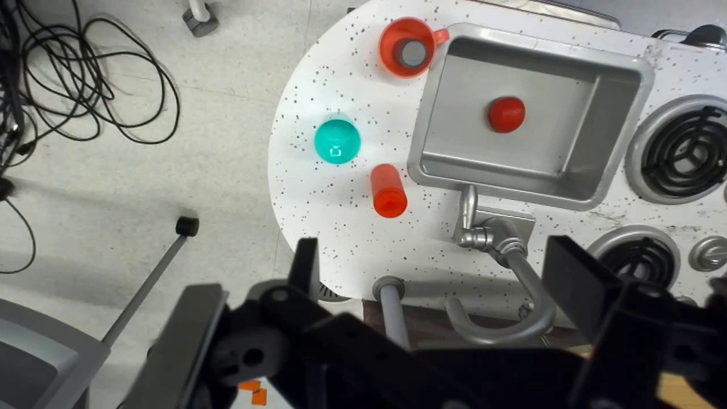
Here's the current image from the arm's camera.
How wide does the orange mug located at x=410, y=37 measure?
5.5 cm
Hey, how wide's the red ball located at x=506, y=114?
4.4 cm
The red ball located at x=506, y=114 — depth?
52.0 cm
